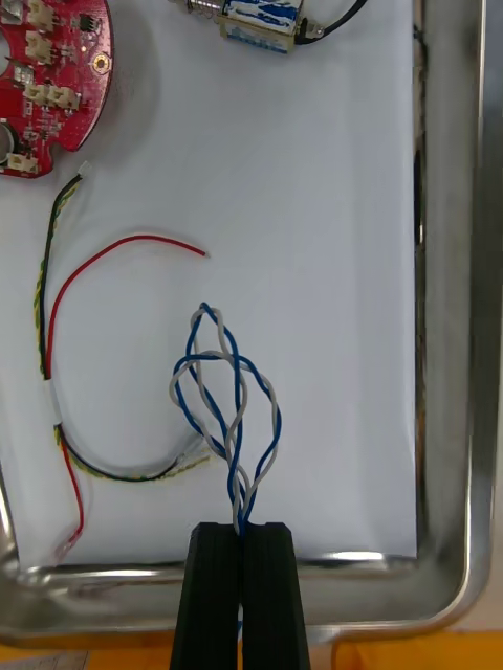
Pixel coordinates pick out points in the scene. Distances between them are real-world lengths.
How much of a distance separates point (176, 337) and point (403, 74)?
0.475 feet

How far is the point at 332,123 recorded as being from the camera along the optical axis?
169 mm

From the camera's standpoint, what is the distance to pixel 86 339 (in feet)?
0.64

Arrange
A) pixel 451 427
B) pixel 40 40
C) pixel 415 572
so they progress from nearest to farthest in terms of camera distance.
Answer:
pixel 40 40
pixel 451 427
pixel 415 572

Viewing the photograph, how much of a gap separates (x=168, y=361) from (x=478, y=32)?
0.17 meters

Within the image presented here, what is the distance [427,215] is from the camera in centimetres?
17.3

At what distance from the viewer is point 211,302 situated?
18.8 cm

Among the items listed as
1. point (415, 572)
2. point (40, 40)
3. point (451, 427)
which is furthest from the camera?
point (415, 572)

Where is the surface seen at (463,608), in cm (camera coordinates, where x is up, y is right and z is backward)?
(-12.3, 9.9, -18.4)

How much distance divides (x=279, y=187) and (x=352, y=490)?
149 millimetres

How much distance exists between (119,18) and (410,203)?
14.0 centimetres

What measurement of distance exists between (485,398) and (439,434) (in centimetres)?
3.1

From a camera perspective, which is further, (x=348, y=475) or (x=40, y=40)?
(x=348, y=475)

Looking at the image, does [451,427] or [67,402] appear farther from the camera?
[67,402]

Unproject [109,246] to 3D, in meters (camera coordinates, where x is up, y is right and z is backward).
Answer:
(0.039, -0.059, -0.183)

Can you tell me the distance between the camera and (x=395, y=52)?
6.38 inches

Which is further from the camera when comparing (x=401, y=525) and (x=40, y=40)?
(x=401, y=525)

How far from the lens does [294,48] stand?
6.42 inches

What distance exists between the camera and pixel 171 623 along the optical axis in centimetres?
19.8

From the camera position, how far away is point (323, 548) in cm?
21.4

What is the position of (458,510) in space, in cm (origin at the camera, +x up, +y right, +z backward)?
(-7.7, 9.4, -17.9)

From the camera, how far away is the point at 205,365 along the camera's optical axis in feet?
0.64

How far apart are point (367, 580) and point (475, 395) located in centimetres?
11.2
